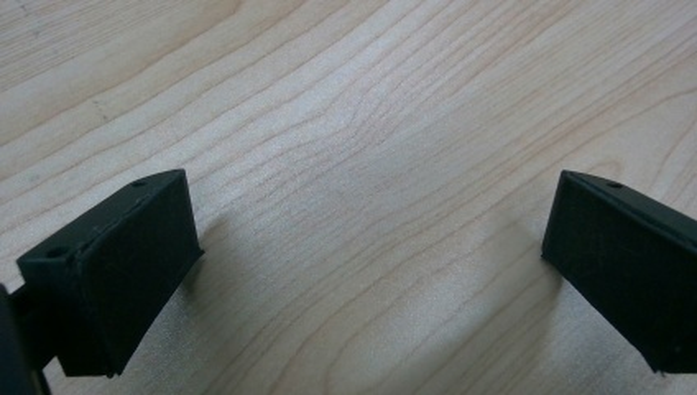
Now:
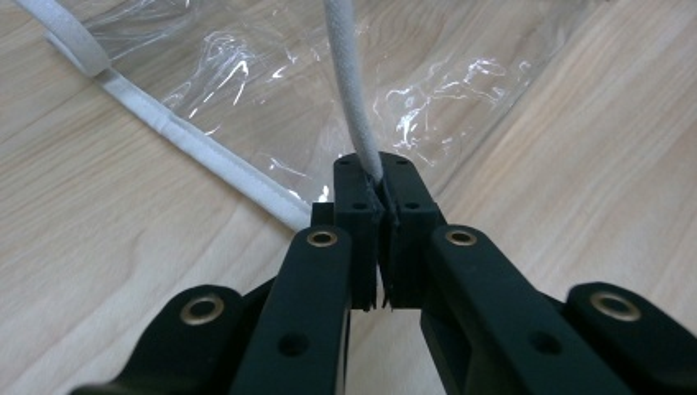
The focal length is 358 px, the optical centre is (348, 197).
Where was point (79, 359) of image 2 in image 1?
[195, 66]
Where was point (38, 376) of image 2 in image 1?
[160, 73]
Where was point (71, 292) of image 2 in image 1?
[184, 15]
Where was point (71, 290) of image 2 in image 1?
[184, 14]
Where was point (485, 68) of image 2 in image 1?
out of view
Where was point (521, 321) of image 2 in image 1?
on the gripper
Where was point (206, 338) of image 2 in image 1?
on the gripper
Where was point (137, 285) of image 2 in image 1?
[245, 17]
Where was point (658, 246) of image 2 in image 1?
out of view
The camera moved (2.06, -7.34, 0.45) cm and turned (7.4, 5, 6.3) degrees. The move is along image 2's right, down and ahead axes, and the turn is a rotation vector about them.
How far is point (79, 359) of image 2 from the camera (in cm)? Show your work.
In image 1: (195, 66)
Lens distortion: small
With the camera's turn undone = (195, 66) rotated by (-7.4, -5, -6.3) degrees = (152, 131)
Disparity in y = 131 - 359 = -228 px
Pixels from centre = 131 - 197 = -66 px
Depth = (focal length × move down - pixels from centre × move ahead) / disparity = (358 × (-7.34) - (-66) × 0.45) / (-228) = (-2627.72 - (-29.7)) / (-228) = -2598.02 / (-228) = 11.4 cm
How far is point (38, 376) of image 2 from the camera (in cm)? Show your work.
In image 1: (160, 73)
Lens distortion: small
With the camera's turn undone = (160, 73) rotated by (-7.4, -5, -6.3) degrees = (115, 141)
Disparity in y = 141 - 376 = -235 px
Pixels from centre = 141 - 197 = -56 px
Depth = (focal length × move down - pixels from centre × move ahead) / disparity = (358 × (-7.34) - (-56) × 0.45) / (-235) = (-2627.72 - (-25.2)) / (-235) = -2602.52 / (-235) = 11.1 cm
